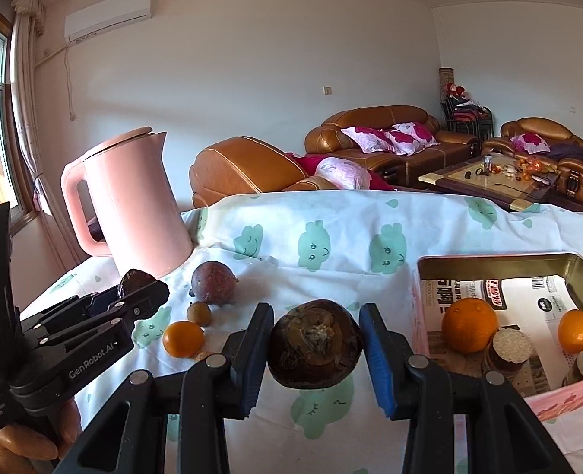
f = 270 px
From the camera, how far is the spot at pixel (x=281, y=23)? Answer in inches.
roughly 80.8in
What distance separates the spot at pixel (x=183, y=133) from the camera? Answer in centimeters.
roughly 205.0cm
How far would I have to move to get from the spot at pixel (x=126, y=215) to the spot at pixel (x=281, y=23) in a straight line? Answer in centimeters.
roughly 274.9cm
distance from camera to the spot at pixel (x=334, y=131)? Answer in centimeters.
roughly 243.1cm
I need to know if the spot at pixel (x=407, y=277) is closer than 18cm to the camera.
no
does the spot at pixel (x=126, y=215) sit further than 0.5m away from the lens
no
